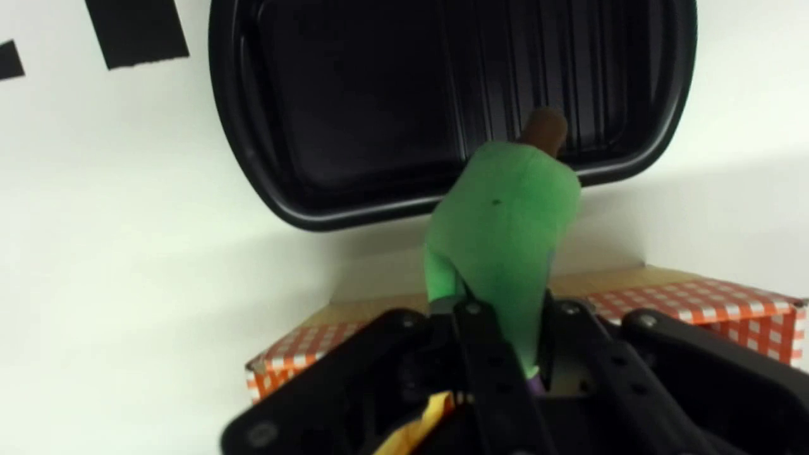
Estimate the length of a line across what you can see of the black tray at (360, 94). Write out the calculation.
Physical size ≈ 25.7 cm
Edges: (219, 115), (681, 115)
Size in pixels = 681 - 219 = 462 px
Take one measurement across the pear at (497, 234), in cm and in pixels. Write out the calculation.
Physical size ≈ 4.7 cm
Edges: (430, 218), (556, 249)
Size in pixels = sqrt((556 - 430)^2 + (249 - 218)^2) = 130 px
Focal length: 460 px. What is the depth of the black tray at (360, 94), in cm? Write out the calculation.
Depth = focal length * physical size / size in pixels = 460 * 25.7 / 462 = 25.6 cm
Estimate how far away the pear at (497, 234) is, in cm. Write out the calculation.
Depth = focal length * physical size / size in pixels = 460 * 4.7 / 130 = 16.6 cm
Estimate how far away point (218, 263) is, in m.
0.32
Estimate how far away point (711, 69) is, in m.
0.28
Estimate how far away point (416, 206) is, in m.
0.29
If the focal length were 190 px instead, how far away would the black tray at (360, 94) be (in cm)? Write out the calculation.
Depth = focal length * physical size / size in pixels = 190 * 25.7 / 462 = 10.6 cm
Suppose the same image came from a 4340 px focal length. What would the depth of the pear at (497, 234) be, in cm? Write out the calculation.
Depth = focal length * physical size / size in pixels = 4340 * 4.7 / 130 = 156.9 cm
